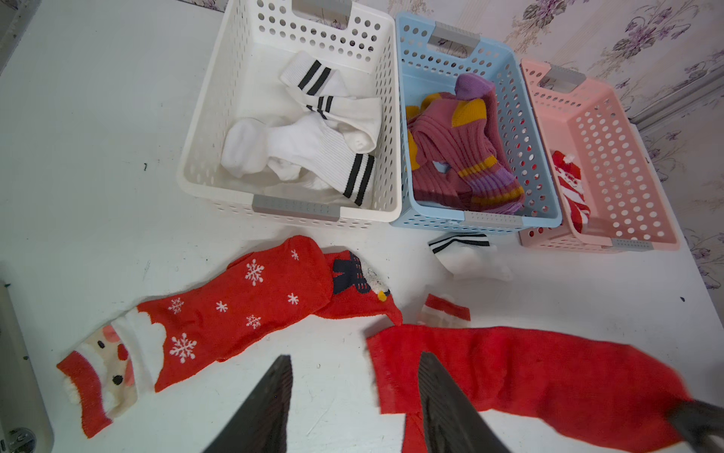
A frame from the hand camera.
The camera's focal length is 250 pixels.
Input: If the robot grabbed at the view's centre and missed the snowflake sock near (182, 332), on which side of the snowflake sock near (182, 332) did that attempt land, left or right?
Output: right
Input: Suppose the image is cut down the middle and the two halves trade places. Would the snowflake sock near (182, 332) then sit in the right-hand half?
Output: yes
